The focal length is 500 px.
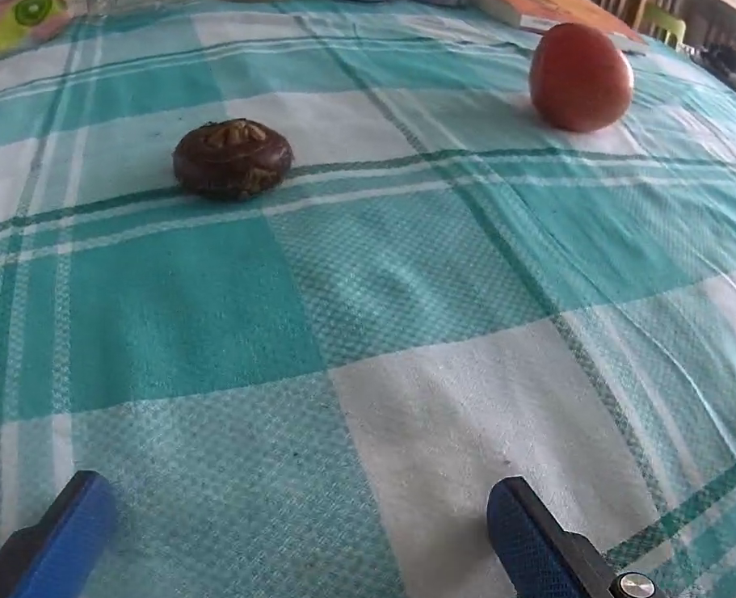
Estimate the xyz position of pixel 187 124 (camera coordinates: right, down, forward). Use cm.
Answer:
(-8.5, -8.7, 22.2)

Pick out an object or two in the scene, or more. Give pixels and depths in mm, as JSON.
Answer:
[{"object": "fruit-print bag", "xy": [2, 22], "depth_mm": 283}, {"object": "red apple", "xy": [579, 78], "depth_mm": 240}, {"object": "teal checked tablecloth", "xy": [224, 309], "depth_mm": 147}, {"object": "dark brown mangosteen", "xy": [233, 161], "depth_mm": 173}, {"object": "orange book", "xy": [555, 10], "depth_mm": 452}]

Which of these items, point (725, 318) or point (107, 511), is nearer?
point (107, 511)

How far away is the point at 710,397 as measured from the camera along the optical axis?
0.150 meters

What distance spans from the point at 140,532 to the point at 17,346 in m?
0.074

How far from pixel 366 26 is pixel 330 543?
376 mm

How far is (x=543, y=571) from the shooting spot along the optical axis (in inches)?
3.22

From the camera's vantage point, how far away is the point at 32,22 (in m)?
0.295

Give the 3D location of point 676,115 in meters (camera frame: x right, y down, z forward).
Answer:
(0.272, -0.162, 0.352)

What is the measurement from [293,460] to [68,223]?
0.129m

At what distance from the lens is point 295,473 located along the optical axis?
11.5 centimetres

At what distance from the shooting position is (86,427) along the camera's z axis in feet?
0.371

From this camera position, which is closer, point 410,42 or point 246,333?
point 246,333

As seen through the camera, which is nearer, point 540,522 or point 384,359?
point 540,522

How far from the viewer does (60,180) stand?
0.604ft

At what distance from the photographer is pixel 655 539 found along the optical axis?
0.367 feet

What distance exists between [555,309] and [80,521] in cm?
15.5

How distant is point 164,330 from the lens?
13.8 cm
